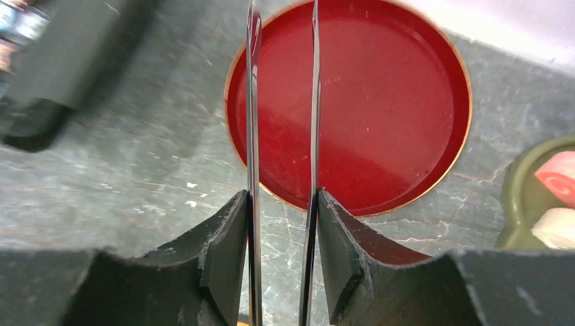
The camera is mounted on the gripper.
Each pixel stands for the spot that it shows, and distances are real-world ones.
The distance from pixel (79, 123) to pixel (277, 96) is 29 centimetres.
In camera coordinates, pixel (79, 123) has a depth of 42 centimetres.
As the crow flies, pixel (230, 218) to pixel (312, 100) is 31 centimetres.
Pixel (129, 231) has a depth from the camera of 38 centimetres.
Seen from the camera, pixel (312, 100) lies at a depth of 39 centimetres.
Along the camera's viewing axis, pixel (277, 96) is 39 centimetres out.
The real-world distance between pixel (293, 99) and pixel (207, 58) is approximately 15 centimetres.
